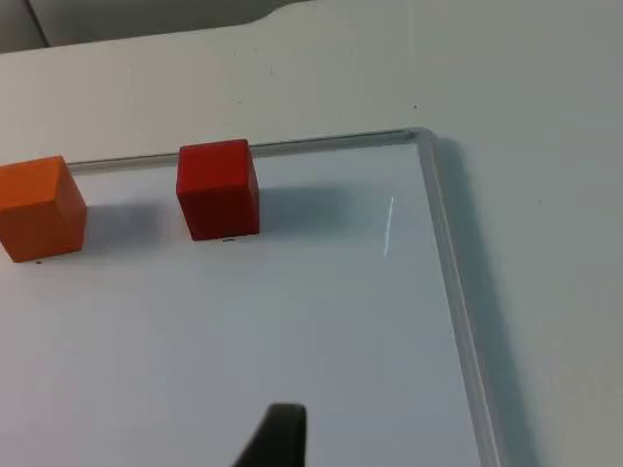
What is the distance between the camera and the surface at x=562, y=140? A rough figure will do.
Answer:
56 centimeters
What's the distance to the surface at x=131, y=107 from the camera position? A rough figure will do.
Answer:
65 centimeters
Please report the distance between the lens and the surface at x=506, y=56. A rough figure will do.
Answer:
64 centimeters
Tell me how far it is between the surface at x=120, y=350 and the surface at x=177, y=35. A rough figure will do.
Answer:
38 centimeters
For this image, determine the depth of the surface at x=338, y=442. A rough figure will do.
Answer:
40 centimeters
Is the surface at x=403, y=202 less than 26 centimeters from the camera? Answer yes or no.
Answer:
no
